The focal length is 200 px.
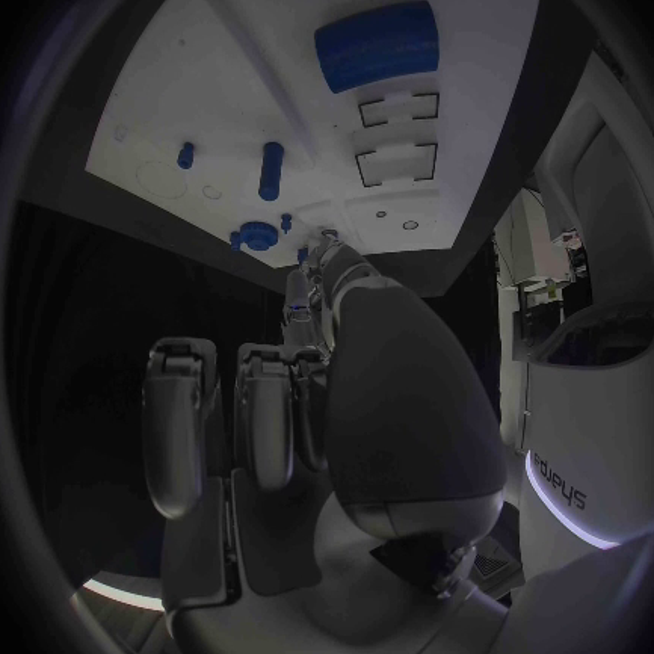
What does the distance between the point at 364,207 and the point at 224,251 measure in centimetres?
28.6

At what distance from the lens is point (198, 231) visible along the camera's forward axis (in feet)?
0.944

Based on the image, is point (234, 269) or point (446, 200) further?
point (234, 269)

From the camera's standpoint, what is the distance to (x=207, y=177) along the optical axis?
0.172 meters

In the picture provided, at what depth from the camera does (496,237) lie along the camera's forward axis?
1.404 metres

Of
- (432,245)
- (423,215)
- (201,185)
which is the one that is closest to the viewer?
(201,185)

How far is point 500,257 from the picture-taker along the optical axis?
139.7 centimetres

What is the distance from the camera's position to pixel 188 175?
0.167 metres

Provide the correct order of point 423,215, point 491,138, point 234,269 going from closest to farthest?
point 491,138, point 423,215, point 234,269

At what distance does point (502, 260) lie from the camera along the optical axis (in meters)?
1.381

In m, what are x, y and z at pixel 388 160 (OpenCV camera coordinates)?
(0.052, -0.113, 0.146)

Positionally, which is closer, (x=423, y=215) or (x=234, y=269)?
(x=423, y=215)

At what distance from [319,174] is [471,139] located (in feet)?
0.494

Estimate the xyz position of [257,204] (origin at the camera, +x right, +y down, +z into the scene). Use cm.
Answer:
(-8.9, -12.4, 23.3)

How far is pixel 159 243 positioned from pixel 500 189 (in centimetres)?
54.9

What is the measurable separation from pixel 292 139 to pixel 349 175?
0.077 meters

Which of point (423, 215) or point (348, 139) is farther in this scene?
point (423, 215)

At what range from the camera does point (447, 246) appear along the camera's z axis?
1.083 feet

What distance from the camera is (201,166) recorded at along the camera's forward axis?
15.4 cm

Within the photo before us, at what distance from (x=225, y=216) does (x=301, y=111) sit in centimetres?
18.1

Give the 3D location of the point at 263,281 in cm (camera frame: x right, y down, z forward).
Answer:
(-19.1, -10.9, 59.1)

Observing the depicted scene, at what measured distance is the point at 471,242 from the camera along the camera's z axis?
0.998ft

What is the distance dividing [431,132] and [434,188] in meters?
0.088
